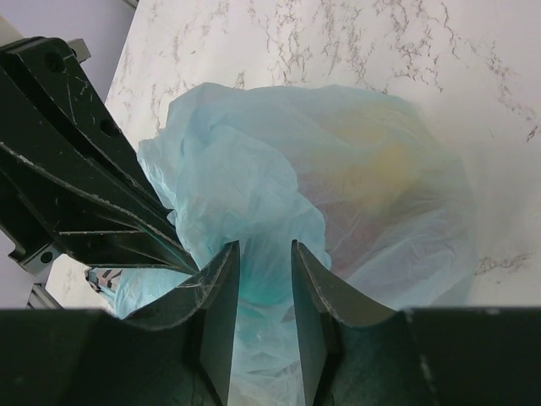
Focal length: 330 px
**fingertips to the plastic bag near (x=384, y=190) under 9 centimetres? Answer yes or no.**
no

